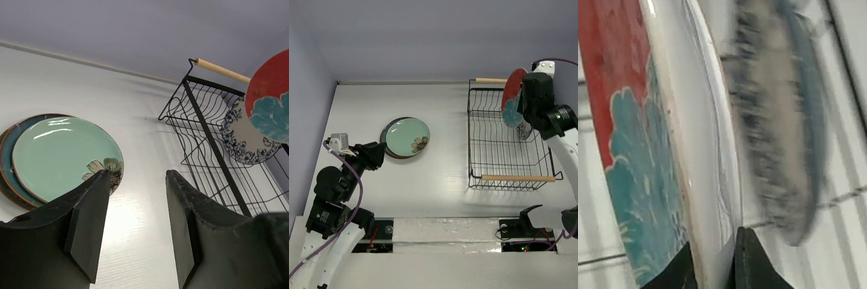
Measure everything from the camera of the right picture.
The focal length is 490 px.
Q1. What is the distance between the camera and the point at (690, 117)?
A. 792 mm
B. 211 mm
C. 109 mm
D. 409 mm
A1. C

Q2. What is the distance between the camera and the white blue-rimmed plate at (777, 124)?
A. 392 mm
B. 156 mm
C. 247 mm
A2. A

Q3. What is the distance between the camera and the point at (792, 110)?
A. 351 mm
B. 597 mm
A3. A

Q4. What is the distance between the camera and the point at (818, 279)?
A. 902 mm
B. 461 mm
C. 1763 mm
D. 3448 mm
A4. B

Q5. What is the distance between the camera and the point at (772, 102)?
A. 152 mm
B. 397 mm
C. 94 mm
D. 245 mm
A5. B

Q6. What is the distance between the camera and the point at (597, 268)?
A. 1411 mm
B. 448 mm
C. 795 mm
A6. B

